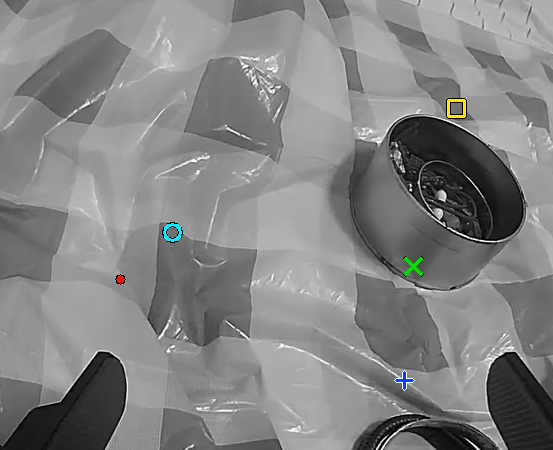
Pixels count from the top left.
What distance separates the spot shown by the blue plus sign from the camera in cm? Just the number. 21.5
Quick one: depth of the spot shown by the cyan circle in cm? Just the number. 22.6
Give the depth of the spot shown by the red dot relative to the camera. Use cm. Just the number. 21.1
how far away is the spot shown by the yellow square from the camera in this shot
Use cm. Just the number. 38.8
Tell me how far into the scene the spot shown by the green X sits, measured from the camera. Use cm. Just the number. 25.5
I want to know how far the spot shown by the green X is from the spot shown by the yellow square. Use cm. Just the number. 20.0
